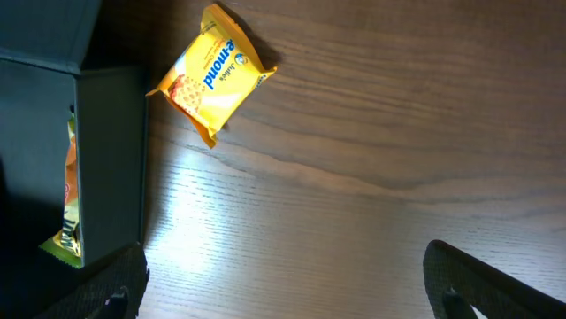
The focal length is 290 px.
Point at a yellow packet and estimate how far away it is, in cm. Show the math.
Pixel: (217, 72)
Edge pixels: (182, 110), (244, 34)
Apparent size = √((244 − 182)² + (110 − 34)²) = 98 px
Physical size ≈ 6.8 cm
Distance from the camera = focal length × physical size ÷ apparent size = 290 × 6.8 ÷ 98 = 20.1 cm
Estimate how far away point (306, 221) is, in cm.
26.0
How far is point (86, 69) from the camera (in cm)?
13.9
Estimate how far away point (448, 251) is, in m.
0.08
